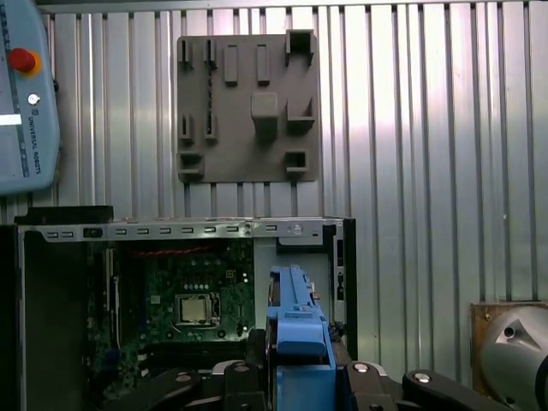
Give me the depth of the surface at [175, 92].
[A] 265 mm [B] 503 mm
[B]
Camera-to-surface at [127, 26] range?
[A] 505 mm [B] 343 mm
[A]
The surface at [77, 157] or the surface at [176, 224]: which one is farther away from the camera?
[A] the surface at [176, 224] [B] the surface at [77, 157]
[B]
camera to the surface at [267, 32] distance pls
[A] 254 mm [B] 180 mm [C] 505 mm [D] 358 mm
[C]
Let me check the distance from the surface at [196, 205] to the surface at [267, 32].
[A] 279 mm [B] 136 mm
[A]
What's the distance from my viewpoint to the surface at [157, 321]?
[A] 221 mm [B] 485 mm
[B]
